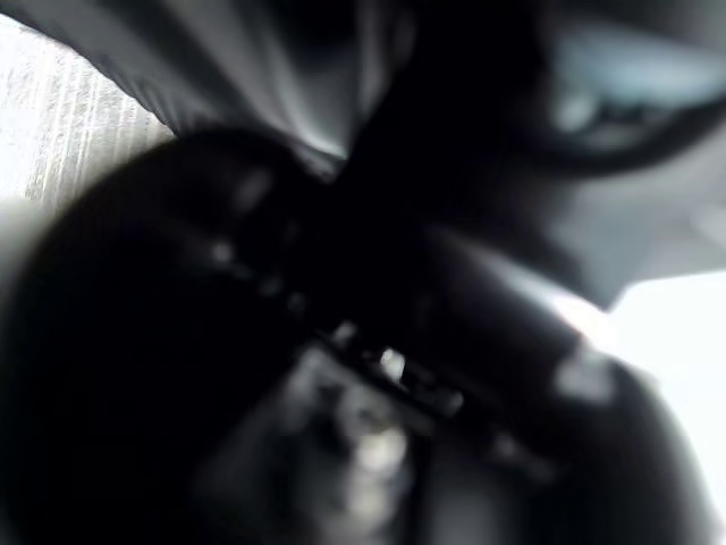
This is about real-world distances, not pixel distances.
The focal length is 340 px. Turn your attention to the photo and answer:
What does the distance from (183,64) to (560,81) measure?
8.2 centimetres

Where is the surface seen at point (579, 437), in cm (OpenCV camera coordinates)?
(2.7, 2.0, 4.6)

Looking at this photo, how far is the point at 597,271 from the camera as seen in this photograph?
6.1cm

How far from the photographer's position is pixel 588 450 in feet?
0.156

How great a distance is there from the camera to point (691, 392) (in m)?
0.142

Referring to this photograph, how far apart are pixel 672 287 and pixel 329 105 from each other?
0.493ft

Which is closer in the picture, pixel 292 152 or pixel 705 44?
pixel 292 152

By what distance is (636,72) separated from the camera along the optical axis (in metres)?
0.055

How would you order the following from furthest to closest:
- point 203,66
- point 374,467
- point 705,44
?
point 705,44
point 203,66
point 374,467

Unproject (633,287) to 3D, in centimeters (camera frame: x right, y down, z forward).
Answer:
(4.8, 0.0, 6.3)

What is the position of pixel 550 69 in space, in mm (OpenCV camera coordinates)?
(40, -51, 78)

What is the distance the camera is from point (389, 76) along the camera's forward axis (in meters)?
0.055

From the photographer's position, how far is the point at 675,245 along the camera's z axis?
0.192 feet

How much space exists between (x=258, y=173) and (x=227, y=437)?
3.7 cm

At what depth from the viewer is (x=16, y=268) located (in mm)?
88

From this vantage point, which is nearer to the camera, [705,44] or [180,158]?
[180,158]

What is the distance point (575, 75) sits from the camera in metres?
0.063

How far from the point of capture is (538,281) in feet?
0.198

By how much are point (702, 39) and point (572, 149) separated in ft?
0.284

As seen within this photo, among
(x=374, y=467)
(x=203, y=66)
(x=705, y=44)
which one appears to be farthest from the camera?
(x=705, y=44)

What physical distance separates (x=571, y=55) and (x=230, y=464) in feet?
0.320

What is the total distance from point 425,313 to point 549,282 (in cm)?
2.5

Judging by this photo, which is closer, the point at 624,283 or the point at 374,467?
the point at 374,467
